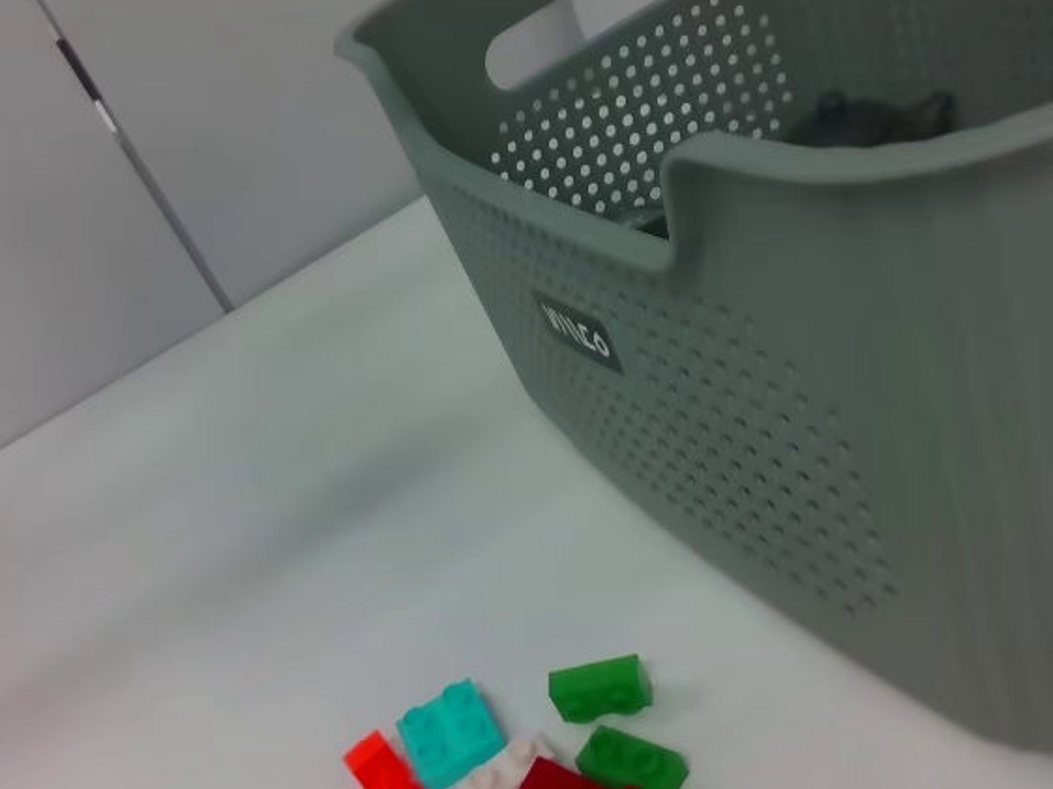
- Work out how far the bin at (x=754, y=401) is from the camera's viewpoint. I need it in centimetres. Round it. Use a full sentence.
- The bin at (x=754, y=401) appears at a camera distance of 30 cm.
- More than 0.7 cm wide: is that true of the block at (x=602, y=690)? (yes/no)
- yes
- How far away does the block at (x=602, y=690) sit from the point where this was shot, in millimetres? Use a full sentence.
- The depth of the block at (x=602, y=690) is 382 mm.
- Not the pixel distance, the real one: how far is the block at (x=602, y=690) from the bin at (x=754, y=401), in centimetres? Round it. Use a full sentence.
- From the block at (x=602, y=690) to the bin at (x=754, y=401) it is 13 cm.
